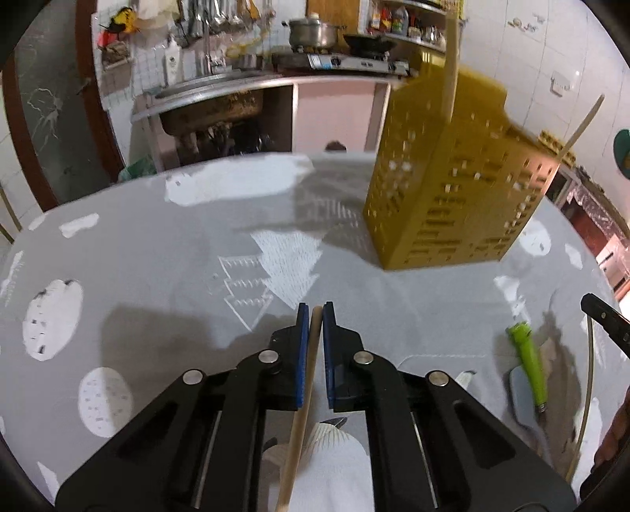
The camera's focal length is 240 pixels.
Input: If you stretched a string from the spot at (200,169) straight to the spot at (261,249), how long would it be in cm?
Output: Approximately 15 cm.
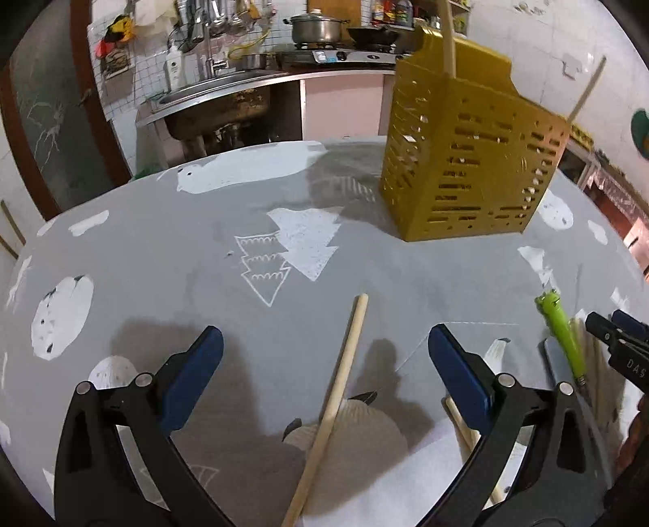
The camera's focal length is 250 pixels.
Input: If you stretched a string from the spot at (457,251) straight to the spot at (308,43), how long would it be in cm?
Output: Approximately 119 cm.
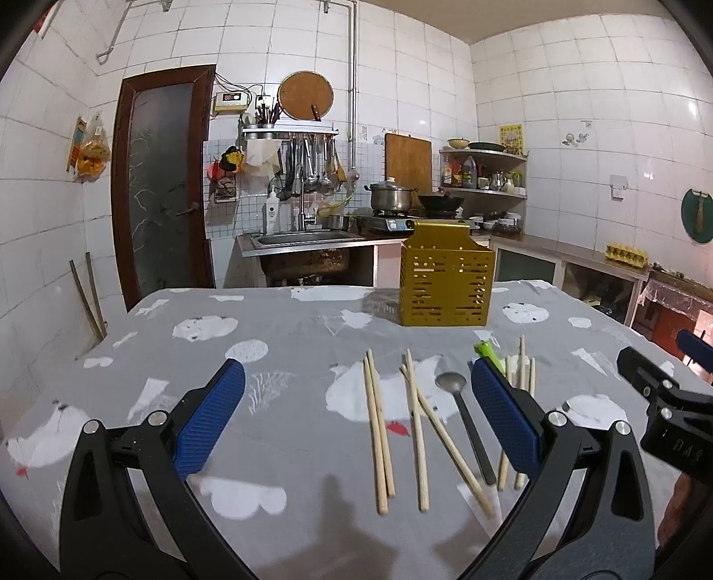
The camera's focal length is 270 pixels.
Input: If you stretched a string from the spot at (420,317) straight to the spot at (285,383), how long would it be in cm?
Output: Approximately 24 cm.
